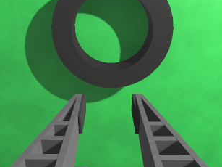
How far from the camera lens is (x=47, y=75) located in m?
0.242

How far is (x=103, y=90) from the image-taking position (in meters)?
0.252

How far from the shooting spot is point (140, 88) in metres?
0.252

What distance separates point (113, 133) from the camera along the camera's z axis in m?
0.276

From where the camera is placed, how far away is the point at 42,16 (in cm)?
21.5

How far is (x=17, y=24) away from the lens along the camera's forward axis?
0.218m
